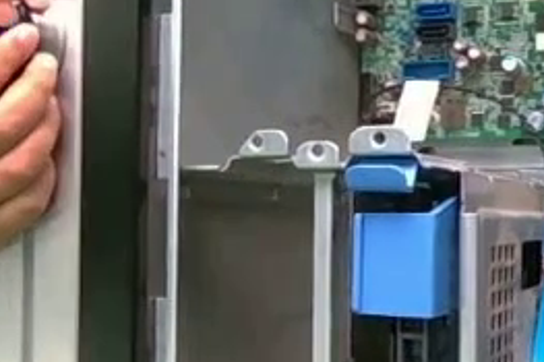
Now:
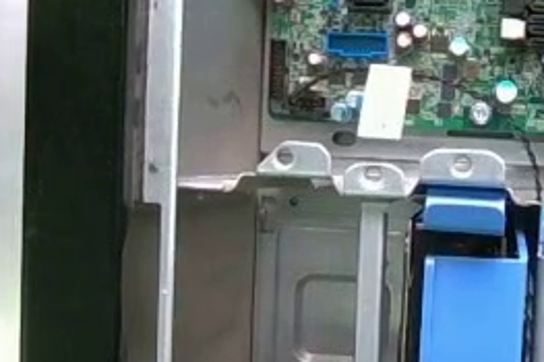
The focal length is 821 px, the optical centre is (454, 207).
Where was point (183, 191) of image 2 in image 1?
[186, 171]
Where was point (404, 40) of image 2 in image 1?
[461, 62]
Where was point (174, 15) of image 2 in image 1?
[174, 43]
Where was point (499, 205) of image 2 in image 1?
[407, 168]
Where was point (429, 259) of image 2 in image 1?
[357, 215]
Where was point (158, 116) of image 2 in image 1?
[166, 117]
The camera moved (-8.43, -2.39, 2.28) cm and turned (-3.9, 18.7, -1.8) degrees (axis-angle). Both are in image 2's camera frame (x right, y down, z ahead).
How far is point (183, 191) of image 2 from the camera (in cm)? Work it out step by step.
Match in image 1: (186, 171)
Lens distortion: small
Without the rotation = (186, 171) rotated by (3.9, -18.7, 1.8) degrees = (-160, 87)
Shift in x = -160 - 183 = -343 px
Pixels from centre = -160 - 454 = -614 px
Depth = (focal length * move right - pixels from centre * move ahead) / shift = (821 * (-8.43) - (-614) * 2.28) / (-343) = (-6921.03 - (-1399.92)) / (-343) = -5521.11 / (-343) = 16.1 cm
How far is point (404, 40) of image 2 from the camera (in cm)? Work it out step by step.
Match in image 1: (461, 62)
Lens distortion: small
Without the rotation = (461, 62) rotated by (3.9, -18.7, 1.8) degrees = (188, -10)
Shift in x = 188 - 404 = -216 px
Pixels from centre = 188 - 454 = -266 px
Depth = (focal length * move right - pixels from centre * move ahead) / shift = (821 * (-8.43) - (-266) * 2.28) / (-216) = (-6921.03 - (-606.48)) / (-216) = -6314.55 / (-216) = 29.2 cm
